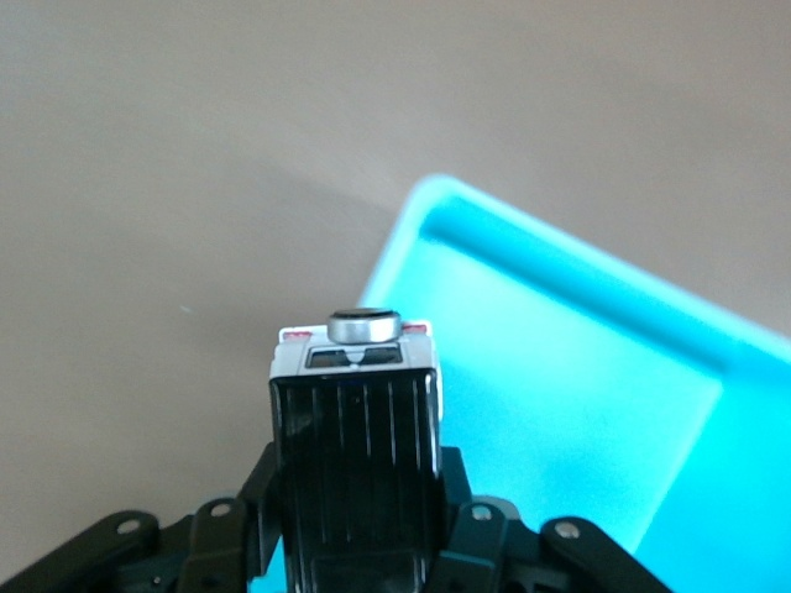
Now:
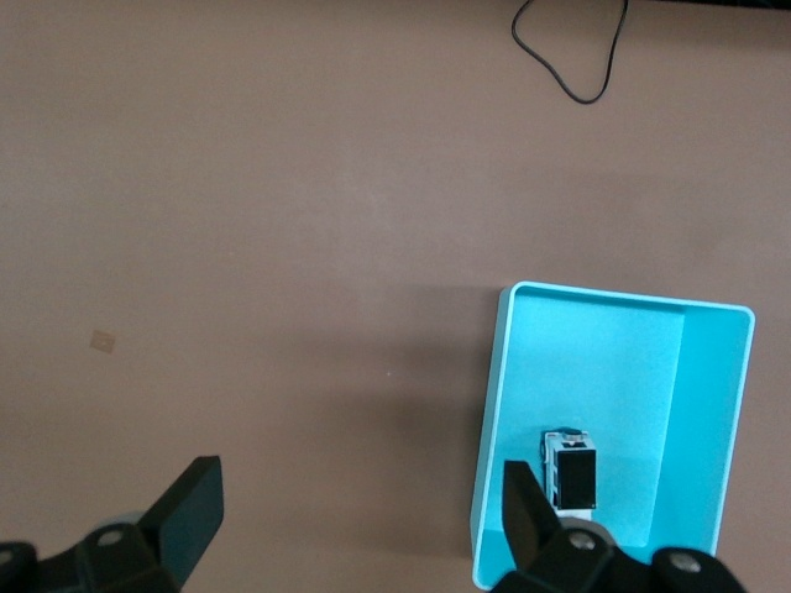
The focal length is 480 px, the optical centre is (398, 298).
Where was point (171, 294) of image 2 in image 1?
out of view
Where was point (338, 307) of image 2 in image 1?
[146, 155]
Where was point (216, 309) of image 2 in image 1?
out of view
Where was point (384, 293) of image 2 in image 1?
[234, 161]
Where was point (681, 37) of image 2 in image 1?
out of view
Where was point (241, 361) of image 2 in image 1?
out of view
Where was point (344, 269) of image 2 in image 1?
[179, 94]
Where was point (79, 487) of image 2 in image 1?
out of view
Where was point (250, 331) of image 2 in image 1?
out of view
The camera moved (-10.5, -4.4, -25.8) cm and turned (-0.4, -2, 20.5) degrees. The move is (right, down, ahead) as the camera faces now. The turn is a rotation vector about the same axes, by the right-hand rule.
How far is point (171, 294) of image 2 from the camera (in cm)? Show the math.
Match in image 1: out of view, so can't triangulate
Estimated depth ~ 57.8 cm
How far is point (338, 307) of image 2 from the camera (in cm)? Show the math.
Match in image 1: (146, 155)
Lens distortion: small
Corrected for the turn = (146, 155) rotated by (0.4, 2, -20.5) degrees = (133, 247)
Disparity in x = 133 - 338 = -205 px
Pixels from centre = 133 - 398 = -265 px
Depth = (focal length * move right - pixels from centre * move ahead) / disparity = (480 * (-10.5) - (-265) * (-25.8)) / (-205) = (-5040 - 6837) / (-205) = -11877 / (-205) = 57.9 cm
